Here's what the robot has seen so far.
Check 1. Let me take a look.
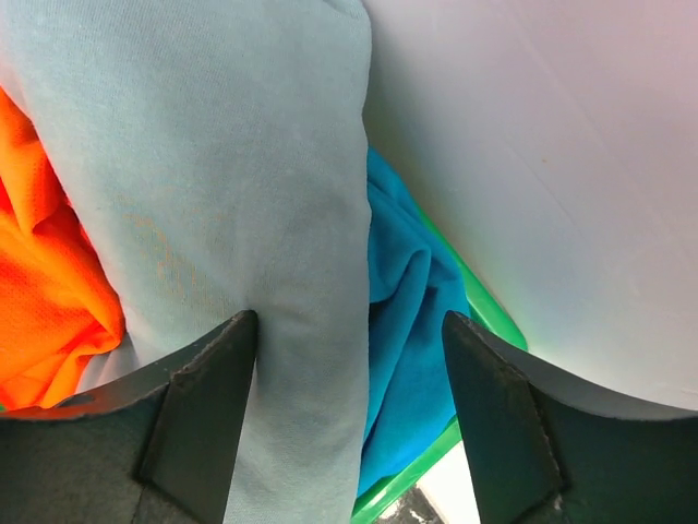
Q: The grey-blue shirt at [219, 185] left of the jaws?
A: yes
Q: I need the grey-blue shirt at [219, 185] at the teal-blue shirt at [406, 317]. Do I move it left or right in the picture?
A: right
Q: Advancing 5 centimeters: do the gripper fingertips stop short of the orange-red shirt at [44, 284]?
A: no
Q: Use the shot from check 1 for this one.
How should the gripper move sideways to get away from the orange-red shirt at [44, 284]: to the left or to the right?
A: right
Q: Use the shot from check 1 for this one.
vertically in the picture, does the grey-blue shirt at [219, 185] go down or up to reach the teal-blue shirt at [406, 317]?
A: down
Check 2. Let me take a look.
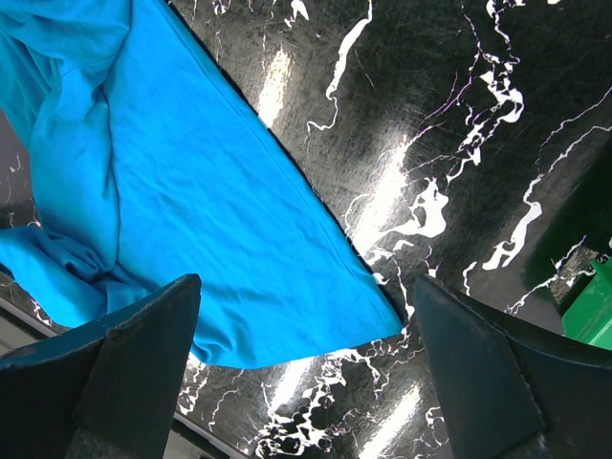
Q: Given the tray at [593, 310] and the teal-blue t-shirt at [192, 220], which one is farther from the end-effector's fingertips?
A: the teal-blue t-shirt
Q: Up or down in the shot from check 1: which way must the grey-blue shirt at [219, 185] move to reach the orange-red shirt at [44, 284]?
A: down
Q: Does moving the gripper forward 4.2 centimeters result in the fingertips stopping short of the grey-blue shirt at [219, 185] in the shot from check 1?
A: no
